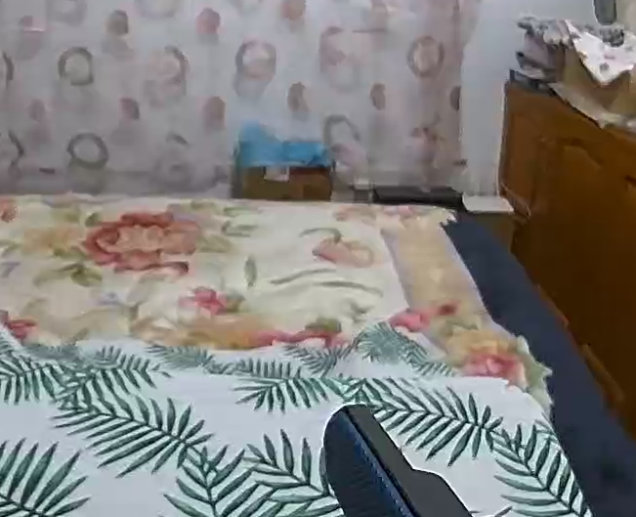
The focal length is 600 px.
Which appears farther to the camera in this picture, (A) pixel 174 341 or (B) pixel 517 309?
(B) pixel 517 309

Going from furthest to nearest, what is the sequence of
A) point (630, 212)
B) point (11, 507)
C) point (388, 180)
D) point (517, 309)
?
1. point (388, 180)
2. point (630, 212)
3. point (517, 309)
4. point (11, 507)

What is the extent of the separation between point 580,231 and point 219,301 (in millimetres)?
1238

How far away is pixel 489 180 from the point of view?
235.9 cm

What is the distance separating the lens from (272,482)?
34.7 cm

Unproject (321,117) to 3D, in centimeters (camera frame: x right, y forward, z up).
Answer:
(2.8, 216.8, 50.6)

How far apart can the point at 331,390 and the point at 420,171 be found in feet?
6.323

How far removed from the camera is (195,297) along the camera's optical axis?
1.098m

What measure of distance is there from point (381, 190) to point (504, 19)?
2.720 ft

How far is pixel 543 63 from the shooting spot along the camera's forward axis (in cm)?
195.8

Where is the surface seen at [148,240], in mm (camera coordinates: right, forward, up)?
(-380, 1309, 39)

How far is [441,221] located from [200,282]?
0.687m

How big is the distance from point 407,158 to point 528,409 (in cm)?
189.9

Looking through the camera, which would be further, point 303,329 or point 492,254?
point 492,254

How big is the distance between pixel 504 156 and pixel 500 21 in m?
0.517

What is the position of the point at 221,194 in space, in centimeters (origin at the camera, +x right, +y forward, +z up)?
(-36.1, 223.2, 23.8)

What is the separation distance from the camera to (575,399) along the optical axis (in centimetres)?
88.9

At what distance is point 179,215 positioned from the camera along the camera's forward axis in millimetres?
1448

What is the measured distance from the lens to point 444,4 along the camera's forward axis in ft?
6.673

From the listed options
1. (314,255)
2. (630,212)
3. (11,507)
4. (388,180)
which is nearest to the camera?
(11,507)

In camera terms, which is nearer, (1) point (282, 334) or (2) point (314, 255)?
(1) point (282, 334)

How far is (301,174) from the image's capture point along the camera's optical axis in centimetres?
200.6

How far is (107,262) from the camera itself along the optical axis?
120.4cm
